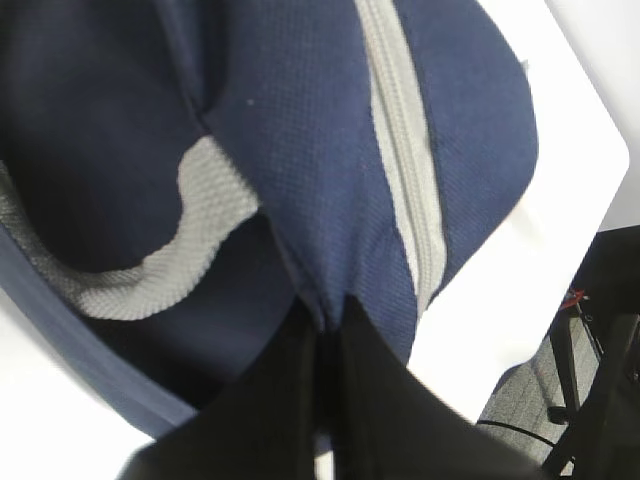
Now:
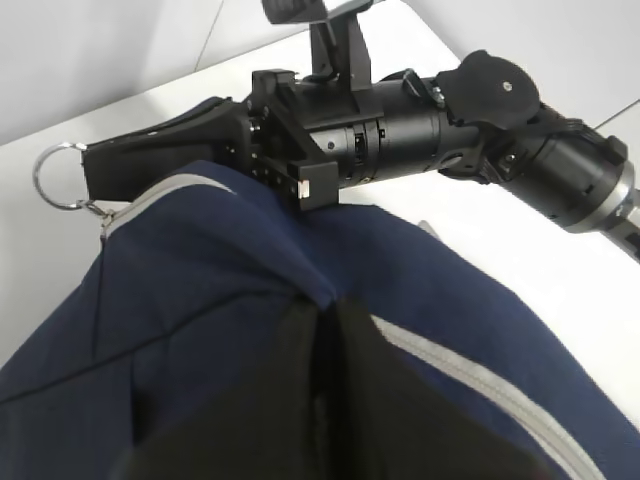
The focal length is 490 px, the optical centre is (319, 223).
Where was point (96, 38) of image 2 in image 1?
out of view
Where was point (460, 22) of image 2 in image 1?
out of view
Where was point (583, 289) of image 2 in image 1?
[545, 120]
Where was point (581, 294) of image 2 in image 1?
[541, 124]
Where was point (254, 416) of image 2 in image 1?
on the gripper
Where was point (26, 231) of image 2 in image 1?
out of view
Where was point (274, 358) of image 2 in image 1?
on the gripper
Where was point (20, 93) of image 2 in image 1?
out of view
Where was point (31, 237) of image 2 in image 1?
out of view
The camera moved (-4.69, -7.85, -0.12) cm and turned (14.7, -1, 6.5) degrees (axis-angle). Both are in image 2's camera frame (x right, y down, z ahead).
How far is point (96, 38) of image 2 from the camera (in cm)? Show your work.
Match in image 1: out of view, so can't triangulate
Depth by eye: about 37.9 cm
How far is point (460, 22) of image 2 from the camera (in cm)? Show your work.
Match in image 1: out of view, so can't triangulate
Depth by eye: about 71.8 cm
